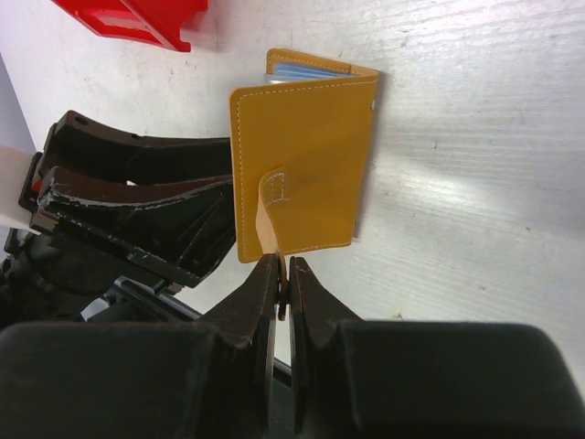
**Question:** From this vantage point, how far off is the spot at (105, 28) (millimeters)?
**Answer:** 280 millimeters

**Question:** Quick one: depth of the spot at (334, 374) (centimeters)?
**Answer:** 4.1 centimeters

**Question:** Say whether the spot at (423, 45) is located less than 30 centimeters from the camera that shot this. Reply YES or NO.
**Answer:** YES

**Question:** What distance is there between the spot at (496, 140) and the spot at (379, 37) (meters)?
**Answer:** 0.076 meters

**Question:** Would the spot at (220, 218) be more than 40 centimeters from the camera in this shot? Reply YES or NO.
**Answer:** NO

